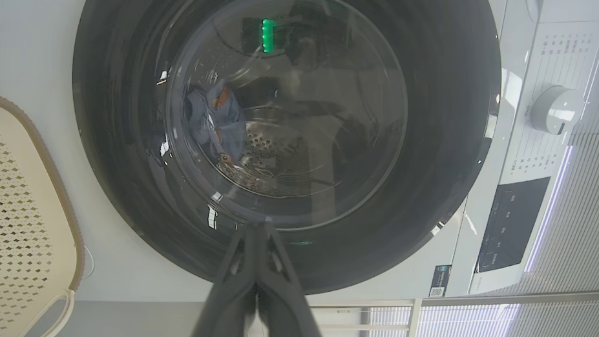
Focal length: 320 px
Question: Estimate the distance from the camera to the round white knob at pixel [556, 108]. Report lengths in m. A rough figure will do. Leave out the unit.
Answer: 0.41

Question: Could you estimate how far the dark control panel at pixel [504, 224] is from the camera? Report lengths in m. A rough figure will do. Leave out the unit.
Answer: 0.48

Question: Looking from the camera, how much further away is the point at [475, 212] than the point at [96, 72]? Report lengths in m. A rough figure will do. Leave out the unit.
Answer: 0.12

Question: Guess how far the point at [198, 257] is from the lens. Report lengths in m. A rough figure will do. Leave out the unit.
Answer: 0.43

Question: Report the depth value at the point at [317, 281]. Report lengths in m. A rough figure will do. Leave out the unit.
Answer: 0.45

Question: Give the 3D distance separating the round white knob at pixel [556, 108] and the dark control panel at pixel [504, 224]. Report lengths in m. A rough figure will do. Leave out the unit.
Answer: 0.17

